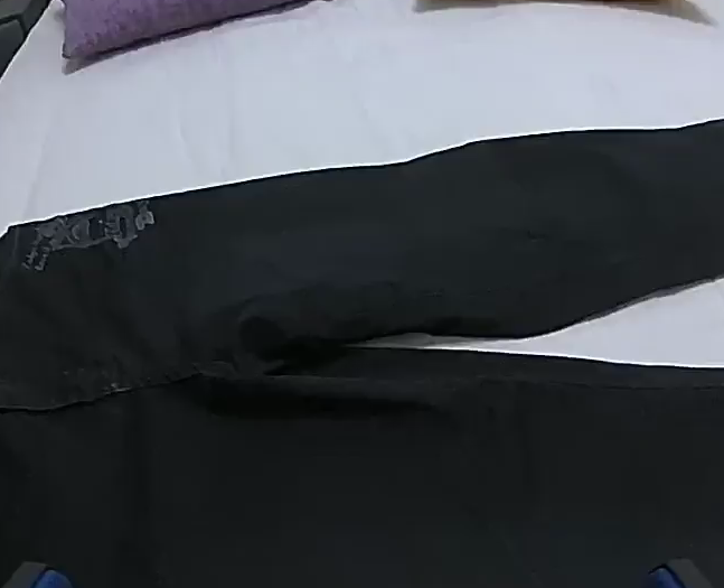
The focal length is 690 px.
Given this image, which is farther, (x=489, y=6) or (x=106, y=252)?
(x=489, y=6)

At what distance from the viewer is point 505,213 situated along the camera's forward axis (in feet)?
1.518

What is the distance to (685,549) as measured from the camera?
26.4 centimetres

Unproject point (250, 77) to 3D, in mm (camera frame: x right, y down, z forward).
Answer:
(-120, -236, 720)

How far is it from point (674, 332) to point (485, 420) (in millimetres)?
137

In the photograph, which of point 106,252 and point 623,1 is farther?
point 623,1

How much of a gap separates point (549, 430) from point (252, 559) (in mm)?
152

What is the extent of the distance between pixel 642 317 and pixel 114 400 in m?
0.307

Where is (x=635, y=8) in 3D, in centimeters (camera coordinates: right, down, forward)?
(37.8, -40.7, 85.9)

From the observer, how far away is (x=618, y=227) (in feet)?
1.454

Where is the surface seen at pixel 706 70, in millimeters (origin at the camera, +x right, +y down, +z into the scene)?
(386, -261, 685)

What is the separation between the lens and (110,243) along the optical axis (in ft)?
1.580

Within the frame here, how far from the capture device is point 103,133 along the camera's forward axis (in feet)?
2.166

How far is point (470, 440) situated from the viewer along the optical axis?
0.320m

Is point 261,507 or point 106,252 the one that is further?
point 106,252

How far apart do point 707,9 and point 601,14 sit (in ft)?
0.640

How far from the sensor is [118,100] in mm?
724

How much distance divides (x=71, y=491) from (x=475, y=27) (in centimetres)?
69.5

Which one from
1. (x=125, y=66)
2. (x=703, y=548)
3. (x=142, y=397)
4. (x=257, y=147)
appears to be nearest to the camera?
(x=703, y=548)

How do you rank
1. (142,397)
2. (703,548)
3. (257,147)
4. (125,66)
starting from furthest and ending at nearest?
(125,66) → (257,147) → (142,397) → (703,548)

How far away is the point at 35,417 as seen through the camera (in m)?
0.357

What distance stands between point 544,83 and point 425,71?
123 millimetres

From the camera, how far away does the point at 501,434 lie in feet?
1.055
